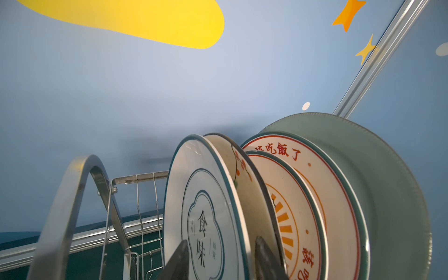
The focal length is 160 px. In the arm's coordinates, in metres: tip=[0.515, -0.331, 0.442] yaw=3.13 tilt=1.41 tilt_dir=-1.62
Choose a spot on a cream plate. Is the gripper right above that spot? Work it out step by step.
Cream plate: pixel (242, 164)
Where the gripper would land: (219, 246)
Offset right in the picture ~ 0.010 m
Offset up in the picture ~ 0.038 m
Picture right, in the arm's axes = (cos(yaw), sin(yaw)) = (cos(3.13), sin(3.13)) = (-1.000, 0.012)
Picture up, in the arm's axes = (-sin(yaw), cos(yaw)) = (-0.012, -1.000)
Move = offset right * picture right + offset up * picture up = 0.010 * (-1.000, 0.012) + 0.038 * (-0.012, -1.000) = (-0.010, -0.038) m
Target = tip + move = (0.515, -0.331) + (-0.010, -0.038) = (0.505, -0.369) m
Length of the move = sqrt((-0.010)**2 + (-0.038)**2) = 0.039 m
Lined up (within 0.02 m)? 0.039 >= 0.02, so no
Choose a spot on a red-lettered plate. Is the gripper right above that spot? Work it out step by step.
Red-lettered plate: pixel (327, 181)
Where the gripper would land: (219, 246)
Offset right in the picture ~ 0.099 m
Offset up in the picture ~ 0.057 m
Picture right, in the arm's axes = (cos(yaw), sin(yaw)) = (cos(3.13), sin(3.13)) = (-1.000, 0.012)
Picture up, in the arm's axes = (-sin(yaw), cos(yaw)) = (-0.012, -1.000)
Move = offset right * picture right + offset up * picture up = 0.099 * (-1.000, 0.012) + 0.057 * (-0.012, -1.000) = (-0.100, -0.056) m
Target = tip + move = (0.515, -0.331) + (-0.100, -0.056) = (0.415, -0.387) m
Length of the move = sqrt((-0.100)**2 + (-0.056)**2) = 0.115 m
Lined up (within 0.02 m)? 0.115 >= 0.02, so no
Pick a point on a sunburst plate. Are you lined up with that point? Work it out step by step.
Sunburst plate: pixel (286, 218)
Where the gripper would land: (219, 246)
Offset right in the picture ~ 0.084 m
Offset up in the picture ~ 0.054 m
Picture right, in the arm's axes = (cos(yaw), sin(yaw)) = (cos(3.13), sin(3.13)) = (-1.000, 0.012)
Picture up, in the arm's axes = (-sin(yaw), cos(yaw)) = (-0.012, -1.000)
Move = offset right * picture right + offset up * picture up = 0.084 * (-1.000, 0.012) + 0.054 * (-0.012, -1.000) = (-0.085, -0.053) m
Target = tip + move = (0.515, -0.331) + (-0.085, -0.053) = (0.430, -0.384) m
Length of the move = sqrt((-0.085)**2 + (-0.053)**2) = 0.100 m
Lined up (within 0.02 m)? 0.100 >= 0.02, so no
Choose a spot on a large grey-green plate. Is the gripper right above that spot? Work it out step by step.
Large grey-green plate: pixel (388, 181)
Where the gripper would land: (219, 246)
Offset right in the picture ~ 0.128 m
Offset up in the picture ~ 0.041 m
Picture right, in the arm's axes = (cos(yaw), sin(yaw)) = (cos(3.13), sin(3.13)) = (-1.000, 0.012)
Picture up, in the arm's axes = (-sin(yaw), cos(yaw)) = (-0.012, -1.000)
Move = offset right * picture right + offset up * picture up = 0.128 * (-1.000, 0.012) + 0.041 * (-0.012, -1.000) = (-0.128, -0.039) m
Target = tip + move = (0.515, -0.331) + (-0.128, -0.039) = (0.387, -0.370) m
Length of the move = sqrt((-0.128)**2 + (-0.039)**2) = 0.134 m
Lined up (within 0.02 m)? 0.134 >= 0.02, so no
